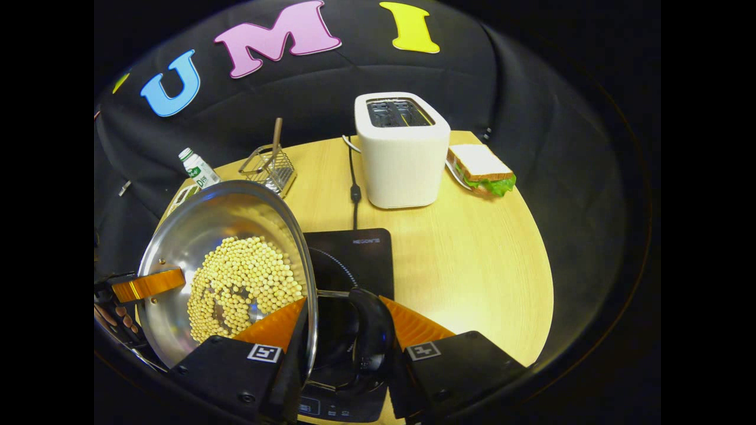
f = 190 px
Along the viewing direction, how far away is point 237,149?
around 58.4 centimeters
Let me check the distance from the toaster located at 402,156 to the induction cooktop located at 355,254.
around 15.2 centimeters
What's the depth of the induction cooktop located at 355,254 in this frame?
around 23.1 centimeters
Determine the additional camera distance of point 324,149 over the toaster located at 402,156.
around 26.4 centimeters
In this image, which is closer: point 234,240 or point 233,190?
point 233,190
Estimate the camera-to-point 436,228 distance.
around 30.1 centimeters
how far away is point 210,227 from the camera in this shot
around 17.4 centimeters
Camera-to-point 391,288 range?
around 20.0 centimeters
